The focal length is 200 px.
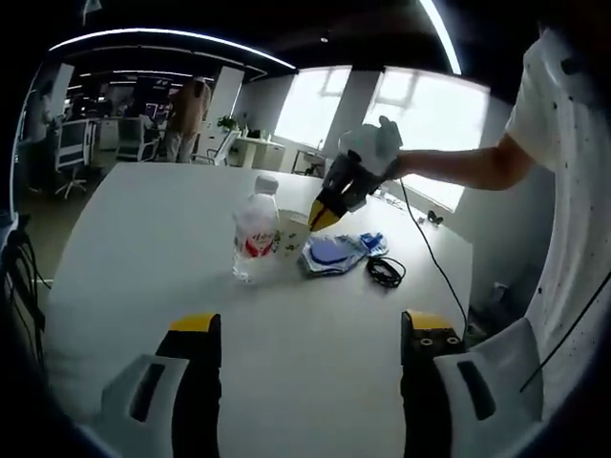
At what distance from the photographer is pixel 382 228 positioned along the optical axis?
2.738ft

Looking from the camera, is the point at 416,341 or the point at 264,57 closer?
the point at 416,341

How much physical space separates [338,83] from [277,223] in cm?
388.2

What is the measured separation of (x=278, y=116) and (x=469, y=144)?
4.000 meters

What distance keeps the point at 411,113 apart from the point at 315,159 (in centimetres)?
171.8

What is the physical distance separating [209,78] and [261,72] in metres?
1.550

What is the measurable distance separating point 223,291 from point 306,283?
6.04 inches

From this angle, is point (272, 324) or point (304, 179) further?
point (304, 179)

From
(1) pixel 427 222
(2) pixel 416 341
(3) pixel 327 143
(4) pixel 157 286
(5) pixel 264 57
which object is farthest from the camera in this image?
(5) pixel 264 57

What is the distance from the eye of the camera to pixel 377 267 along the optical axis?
507mm

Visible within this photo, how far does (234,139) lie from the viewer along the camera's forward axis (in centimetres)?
203.7

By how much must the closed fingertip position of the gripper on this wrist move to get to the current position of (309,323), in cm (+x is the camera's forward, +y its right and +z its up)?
(15.5, 0.1, -9.5)

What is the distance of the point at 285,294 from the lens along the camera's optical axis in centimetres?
32.2

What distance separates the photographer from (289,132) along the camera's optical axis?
397.3 cm

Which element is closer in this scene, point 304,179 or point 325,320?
point 325,320

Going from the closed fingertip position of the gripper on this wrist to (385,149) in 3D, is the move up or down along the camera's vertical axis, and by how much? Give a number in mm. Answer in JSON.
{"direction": "up", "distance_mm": 150}

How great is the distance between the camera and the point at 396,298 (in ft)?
1.323

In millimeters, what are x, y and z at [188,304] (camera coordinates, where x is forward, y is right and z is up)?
(227, -170, -108)

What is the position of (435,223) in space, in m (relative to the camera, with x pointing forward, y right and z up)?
(1.521, 1.095, 0.033)

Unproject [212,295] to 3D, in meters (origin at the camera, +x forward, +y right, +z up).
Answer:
(0.262, -0.147, -0.101)

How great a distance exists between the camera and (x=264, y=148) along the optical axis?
128.88 inches

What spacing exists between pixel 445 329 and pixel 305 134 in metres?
4.052

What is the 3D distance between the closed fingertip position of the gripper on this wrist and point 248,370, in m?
0.145

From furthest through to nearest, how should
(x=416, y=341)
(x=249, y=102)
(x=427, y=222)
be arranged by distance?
1. (x=249, y=102)
2. (x=427, y=222)
3. (x=416, y=341)

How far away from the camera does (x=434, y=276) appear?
56.8 centimetres

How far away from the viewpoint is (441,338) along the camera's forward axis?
0.231 ft

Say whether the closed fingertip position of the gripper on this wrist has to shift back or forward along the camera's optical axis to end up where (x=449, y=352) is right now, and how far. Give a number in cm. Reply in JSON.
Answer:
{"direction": "back", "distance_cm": 6.5}
